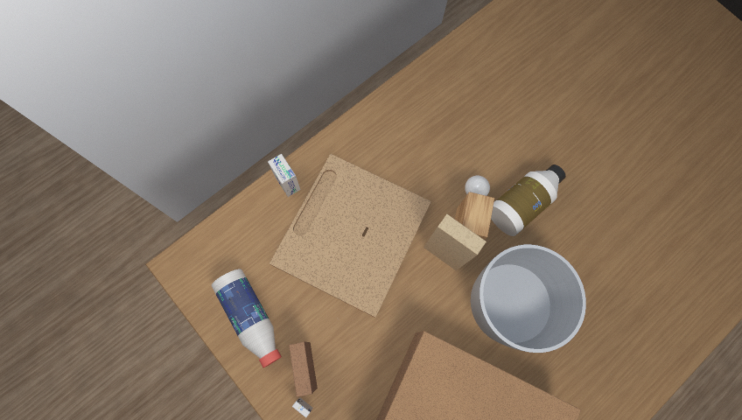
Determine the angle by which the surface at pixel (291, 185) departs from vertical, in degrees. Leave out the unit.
0

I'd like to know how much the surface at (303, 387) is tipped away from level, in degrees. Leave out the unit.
0

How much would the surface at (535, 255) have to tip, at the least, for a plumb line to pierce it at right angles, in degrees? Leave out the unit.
86

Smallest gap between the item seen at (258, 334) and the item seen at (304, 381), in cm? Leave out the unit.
2.2

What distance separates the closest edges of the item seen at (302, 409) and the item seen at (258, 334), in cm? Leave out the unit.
6.3

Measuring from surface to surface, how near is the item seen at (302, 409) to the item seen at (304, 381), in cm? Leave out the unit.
1.0

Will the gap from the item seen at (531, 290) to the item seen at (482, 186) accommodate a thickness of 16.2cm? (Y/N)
N

